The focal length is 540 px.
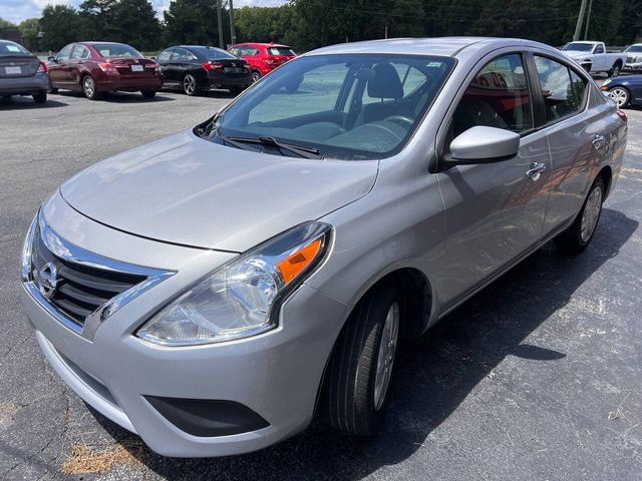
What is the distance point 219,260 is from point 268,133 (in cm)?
131

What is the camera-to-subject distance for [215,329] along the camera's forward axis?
181 cm

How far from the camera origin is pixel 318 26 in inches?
2721

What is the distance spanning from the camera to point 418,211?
2367 mm

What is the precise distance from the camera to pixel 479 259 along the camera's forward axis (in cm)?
288

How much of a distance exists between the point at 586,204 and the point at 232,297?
3.51 metres

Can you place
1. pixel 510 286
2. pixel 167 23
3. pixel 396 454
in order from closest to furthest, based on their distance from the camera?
pixel 396 454, pixel 510 286, pixel 167 23

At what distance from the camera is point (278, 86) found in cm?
355

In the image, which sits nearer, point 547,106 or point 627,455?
point 627,455

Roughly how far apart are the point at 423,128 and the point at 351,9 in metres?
70.7

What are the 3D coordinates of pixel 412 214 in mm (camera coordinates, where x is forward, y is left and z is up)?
(2332, -394, 110)

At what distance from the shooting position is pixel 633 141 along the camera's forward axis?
10266 mm

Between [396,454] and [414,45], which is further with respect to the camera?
[414,45]

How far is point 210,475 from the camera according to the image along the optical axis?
220 centimetres

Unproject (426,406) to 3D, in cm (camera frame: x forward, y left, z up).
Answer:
(264, -51, -81)

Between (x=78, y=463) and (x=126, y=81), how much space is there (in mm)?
14176

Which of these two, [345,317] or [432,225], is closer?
[345,317]

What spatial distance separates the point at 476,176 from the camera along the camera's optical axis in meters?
2.77

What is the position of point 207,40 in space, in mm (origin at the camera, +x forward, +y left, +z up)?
(78125, 16382, 28794)

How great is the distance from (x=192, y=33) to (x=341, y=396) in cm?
8319

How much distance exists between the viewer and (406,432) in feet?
8.08

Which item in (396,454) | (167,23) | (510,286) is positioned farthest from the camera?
(167,23)

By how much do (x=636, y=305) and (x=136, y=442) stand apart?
3.34 m
